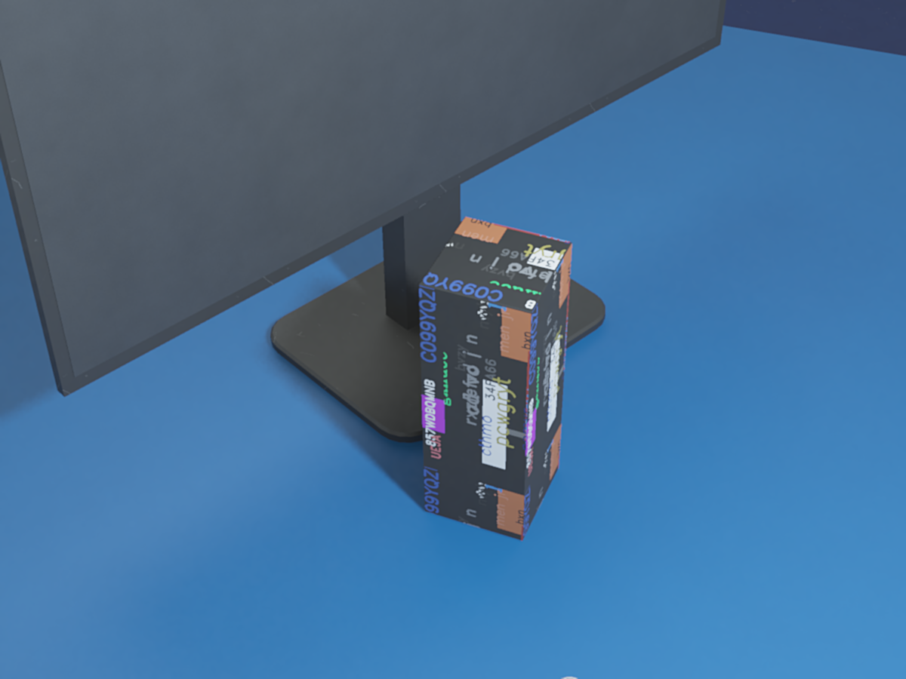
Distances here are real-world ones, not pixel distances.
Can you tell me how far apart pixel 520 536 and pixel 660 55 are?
413 mm

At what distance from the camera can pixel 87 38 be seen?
0.779m

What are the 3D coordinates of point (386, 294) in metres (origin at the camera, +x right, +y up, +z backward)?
(-0.050, 0.034, -1.119)

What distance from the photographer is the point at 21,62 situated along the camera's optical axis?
758 millimetres

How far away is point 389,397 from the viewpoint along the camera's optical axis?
106.3 centimetres

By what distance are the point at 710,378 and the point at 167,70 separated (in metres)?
0.474

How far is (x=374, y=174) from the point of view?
99.0 cm

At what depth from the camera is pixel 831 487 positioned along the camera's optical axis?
3.307ft

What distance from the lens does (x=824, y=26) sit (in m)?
3.361

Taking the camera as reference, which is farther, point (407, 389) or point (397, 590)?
point (407, 389)

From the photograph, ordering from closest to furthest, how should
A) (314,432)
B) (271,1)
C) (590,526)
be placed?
(271,1) < (590,526) < (314,432)

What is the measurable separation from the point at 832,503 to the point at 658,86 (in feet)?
1.762

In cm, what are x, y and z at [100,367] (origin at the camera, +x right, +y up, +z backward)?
(-21.5, -1.7, -90.3)

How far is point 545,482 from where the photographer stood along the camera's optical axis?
994 millimetres

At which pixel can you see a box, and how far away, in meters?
(493, 374), 0.887 meters

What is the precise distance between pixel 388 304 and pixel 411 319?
0.073 feet

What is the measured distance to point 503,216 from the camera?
124.4 centimetres
